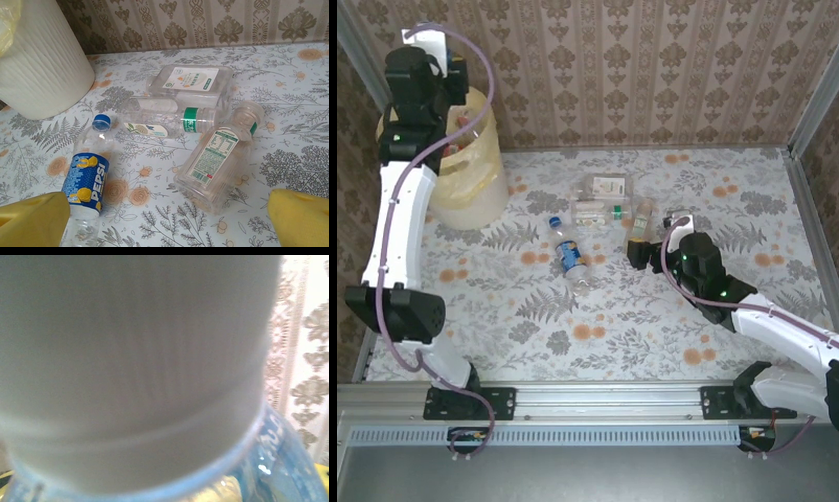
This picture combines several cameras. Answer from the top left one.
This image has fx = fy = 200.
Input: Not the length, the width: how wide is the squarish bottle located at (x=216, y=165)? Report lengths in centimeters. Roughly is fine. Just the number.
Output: 7
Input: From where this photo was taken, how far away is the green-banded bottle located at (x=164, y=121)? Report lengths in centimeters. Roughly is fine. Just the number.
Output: 31
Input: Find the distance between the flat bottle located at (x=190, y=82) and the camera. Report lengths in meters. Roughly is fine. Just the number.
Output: 0.35
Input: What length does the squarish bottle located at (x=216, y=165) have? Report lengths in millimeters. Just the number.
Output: 161
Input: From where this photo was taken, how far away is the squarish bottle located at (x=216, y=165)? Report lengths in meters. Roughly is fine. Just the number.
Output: 0.23
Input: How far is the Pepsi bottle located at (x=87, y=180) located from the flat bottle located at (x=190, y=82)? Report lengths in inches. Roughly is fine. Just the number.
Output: 9
